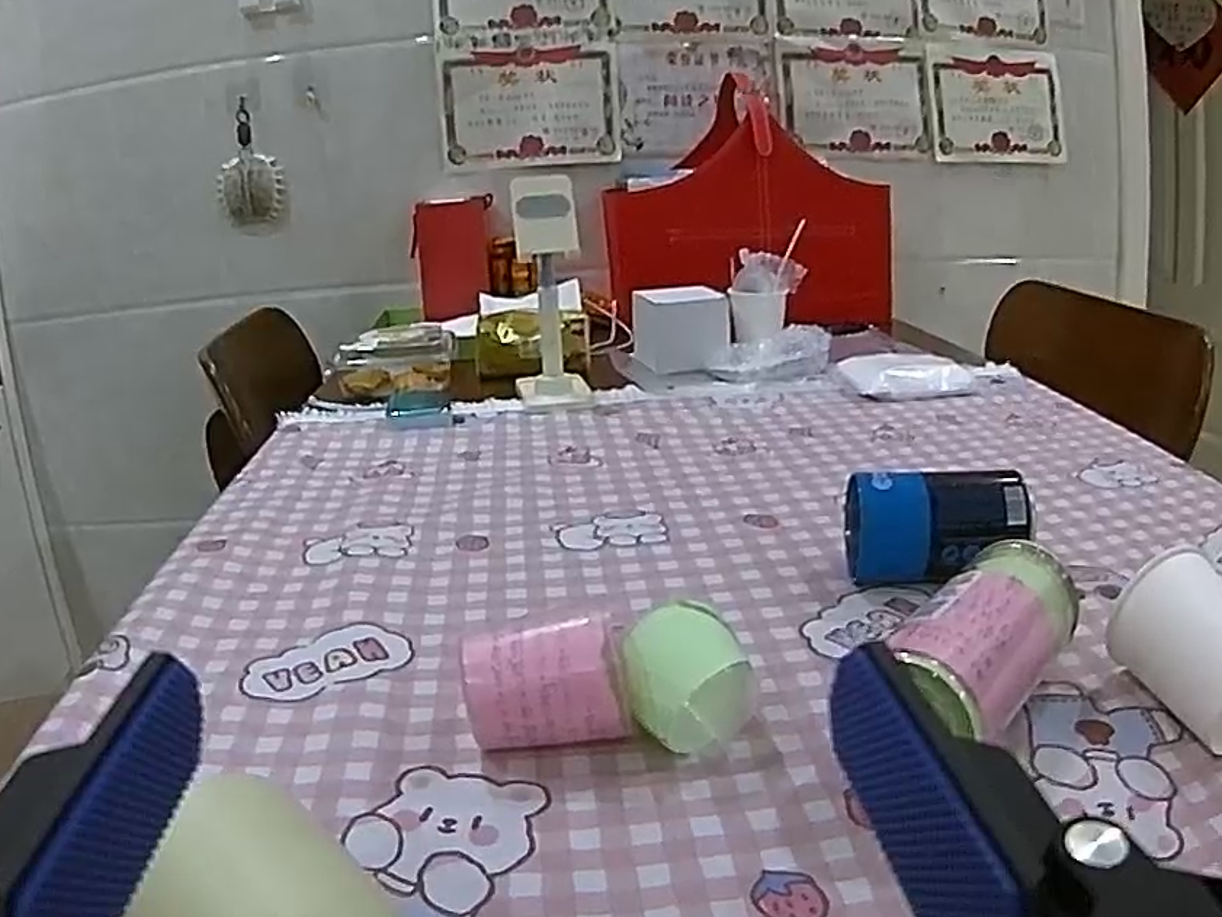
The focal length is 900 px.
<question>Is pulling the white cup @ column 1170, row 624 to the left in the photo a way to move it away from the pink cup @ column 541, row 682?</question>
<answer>no</answer>
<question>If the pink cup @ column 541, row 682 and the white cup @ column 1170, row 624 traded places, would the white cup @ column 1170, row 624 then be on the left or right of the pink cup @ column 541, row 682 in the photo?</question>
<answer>left</answer>
